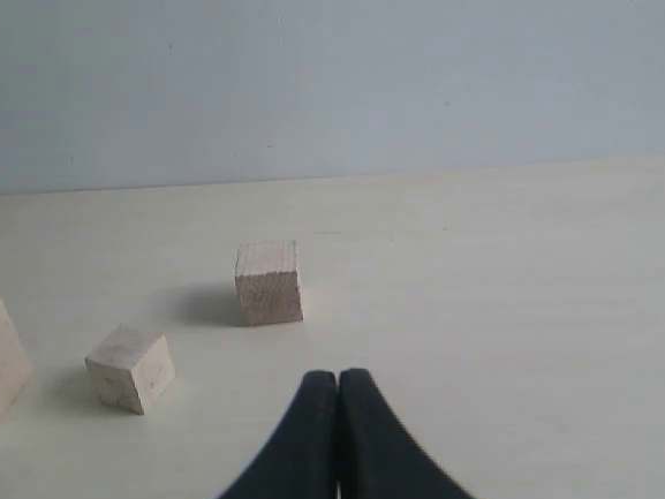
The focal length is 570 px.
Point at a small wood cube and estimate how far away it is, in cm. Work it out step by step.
Pixel: (130, 365)
Edge pixels: (100, 400), (164, 336)
Apparent span = √((164 - 100)² + (400 - 336)²) = 91 px
Real span ≈ 6.2 cm
Distance = focal length · real span / apparent span = 570 · 6.2 / 91 = 38.8 cm
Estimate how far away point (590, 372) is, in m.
0.39
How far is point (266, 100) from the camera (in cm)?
66.6
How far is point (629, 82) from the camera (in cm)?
63.3
